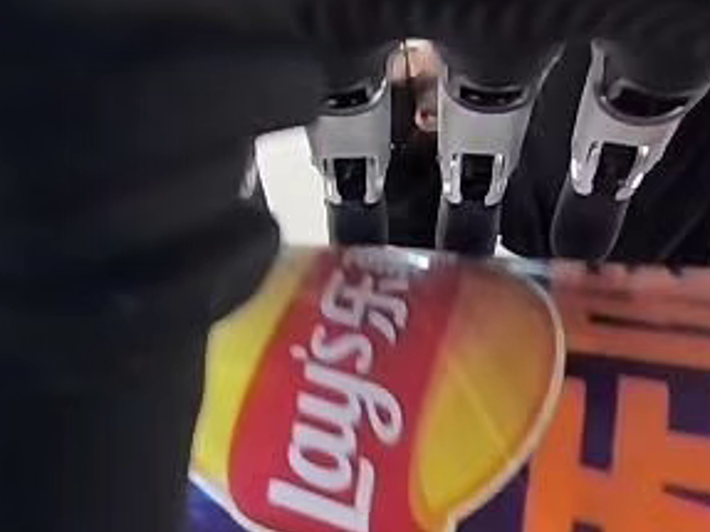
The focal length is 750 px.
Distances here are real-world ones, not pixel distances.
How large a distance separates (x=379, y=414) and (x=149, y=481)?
38 mm

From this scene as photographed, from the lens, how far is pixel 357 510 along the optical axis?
0.285 feet

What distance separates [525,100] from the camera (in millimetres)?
128

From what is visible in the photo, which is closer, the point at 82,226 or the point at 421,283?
the point at 82,226

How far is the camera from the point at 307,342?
0.313 ft

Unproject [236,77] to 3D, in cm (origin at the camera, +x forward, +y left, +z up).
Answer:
(5.4, 0.8, 1.2)

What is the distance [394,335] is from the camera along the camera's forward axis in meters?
0.097

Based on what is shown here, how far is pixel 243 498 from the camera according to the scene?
0.290 ft

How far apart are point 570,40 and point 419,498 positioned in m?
0.053

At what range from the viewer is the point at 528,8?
79 mm

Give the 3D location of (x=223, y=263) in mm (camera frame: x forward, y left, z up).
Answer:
(58, 10, 0)

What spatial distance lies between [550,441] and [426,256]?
0.104 feet

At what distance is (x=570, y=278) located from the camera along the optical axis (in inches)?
4.13

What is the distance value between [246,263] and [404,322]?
4.1 centimetres

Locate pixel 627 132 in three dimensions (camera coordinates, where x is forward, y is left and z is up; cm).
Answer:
(12.8, -4.4, 2.1)

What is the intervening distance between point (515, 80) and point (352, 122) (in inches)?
1.59

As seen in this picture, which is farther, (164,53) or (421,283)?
(421,283)

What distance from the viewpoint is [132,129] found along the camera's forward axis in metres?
0.049

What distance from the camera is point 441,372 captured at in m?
0.093
